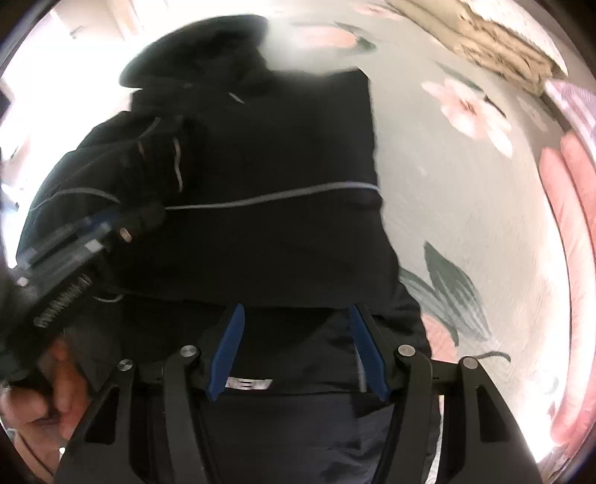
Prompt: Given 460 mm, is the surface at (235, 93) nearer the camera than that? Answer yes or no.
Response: yes

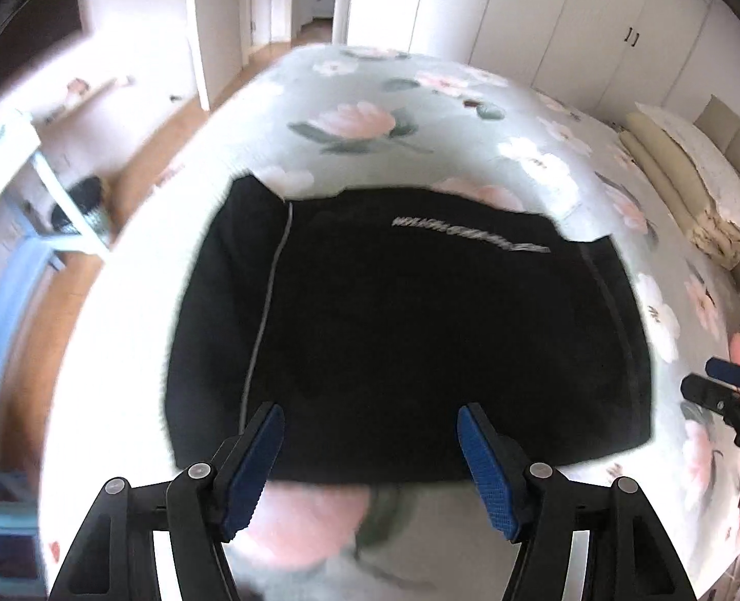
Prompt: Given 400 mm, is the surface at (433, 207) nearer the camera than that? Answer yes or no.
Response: yes

